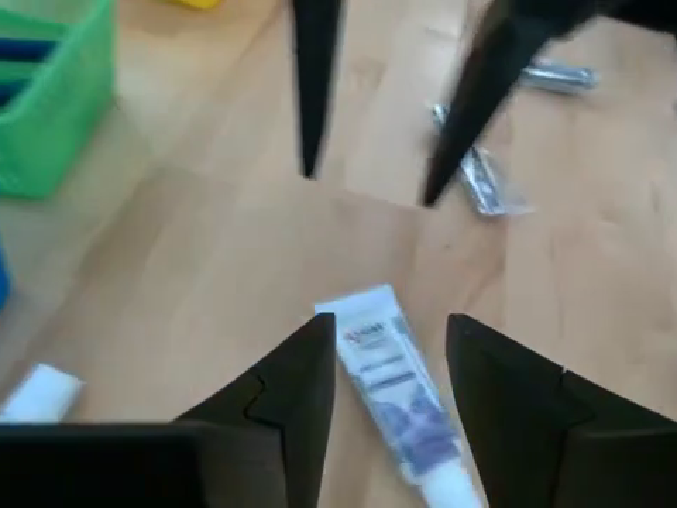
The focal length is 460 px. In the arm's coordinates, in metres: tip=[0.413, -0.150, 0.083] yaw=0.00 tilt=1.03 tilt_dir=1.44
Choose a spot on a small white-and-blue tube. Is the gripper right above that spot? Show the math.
Small white-and-blue tube: pixel (394, 384)
Where the gripper would land: (336, 441)
Error right in the image: about 0.019 m
Error up in the image: about 0.018 m
Image right, in the arm's axes = (cos(yaw), sin(yaw)) = (cos(0.00), sin(0.00)) = (1.000, 0.000)
Image up, in the arm's axes = (-sin(yaw), cos(yaw)) = (0.000, 1.000)
Move = error right * image right + error up * image up = 0.019 * (1.000, 0.000) + 0.018 * (0.000, 1.000) = (0.019, 0.018) m
New position = tip + move = (0.413, -0.150) + (0.019, 0.018) = (0.432, -0.132) m
Length of the move = sqrt(0.019^2 + 0.018^2) = 0.026 m
Lined up (within 0.02 m)? 0.026 >= 0.02, so no
